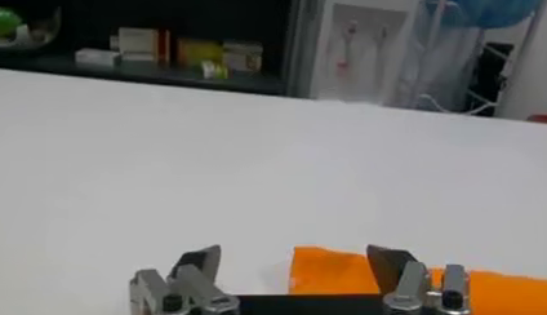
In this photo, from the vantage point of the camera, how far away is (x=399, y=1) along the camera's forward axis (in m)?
1.286

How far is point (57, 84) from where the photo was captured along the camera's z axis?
1.501ft

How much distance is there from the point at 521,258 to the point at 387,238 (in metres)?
0.096

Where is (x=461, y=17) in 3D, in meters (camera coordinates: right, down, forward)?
(0.618, -0.461, 1.379)

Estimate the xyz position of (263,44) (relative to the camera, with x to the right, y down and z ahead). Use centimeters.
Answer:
(-3.8, -44.4, 166.7)

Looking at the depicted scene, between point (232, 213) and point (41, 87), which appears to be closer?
point (232, 213)

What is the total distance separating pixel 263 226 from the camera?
29.3 cm

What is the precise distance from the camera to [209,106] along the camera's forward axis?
457 mm

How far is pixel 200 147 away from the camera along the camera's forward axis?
0.376 m

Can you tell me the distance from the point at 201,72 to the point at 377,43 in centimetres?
61.6

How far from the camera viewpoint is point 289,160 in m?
0.377

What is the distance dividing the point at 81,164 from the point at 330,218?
197 millimetres

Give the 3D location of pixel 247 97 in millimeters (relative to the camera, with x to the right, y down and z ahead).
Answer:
(-31, -69, 492)

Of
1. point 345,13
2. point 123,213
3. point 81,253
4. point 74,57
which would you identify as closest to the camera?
point 81,253

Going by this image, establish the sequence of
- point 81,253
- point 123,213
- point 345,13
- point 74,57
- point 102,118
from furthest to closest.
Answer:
point 74,57
point 345,13
point 102,118
point 123,213
point 81,253

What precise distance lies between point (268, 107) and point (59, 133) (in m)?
0.211

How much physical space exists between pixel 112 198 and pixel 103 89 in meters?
0.202

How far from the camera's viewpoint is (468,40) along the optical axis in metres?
1.763

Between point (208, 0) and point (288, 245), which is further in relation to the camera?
point (208, 0)

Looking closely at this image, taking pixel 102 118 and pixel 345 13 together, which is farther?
pixel 345 13

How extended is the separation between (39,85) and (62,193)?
207 millimetres

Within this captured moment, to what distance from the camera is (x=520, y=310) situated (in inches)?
9.42

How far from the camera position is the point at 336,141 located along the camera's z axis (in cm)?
42.3
